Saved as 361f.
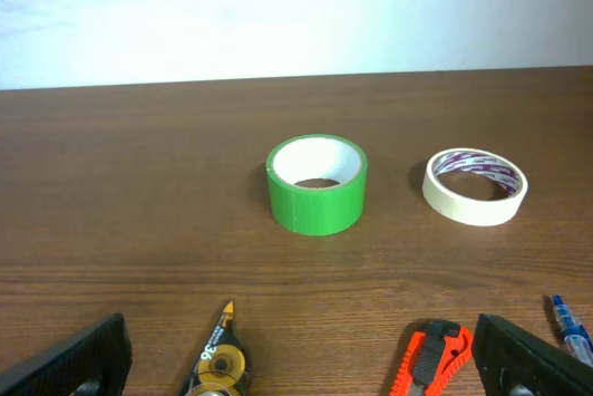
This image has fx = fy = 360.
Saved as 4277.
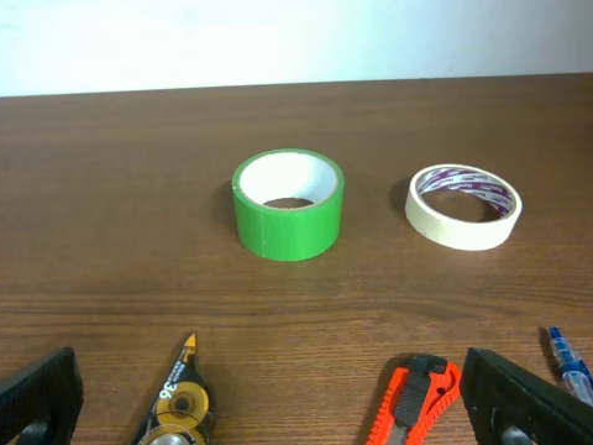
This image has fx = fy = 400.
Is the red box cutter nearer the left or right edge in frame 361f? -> Right
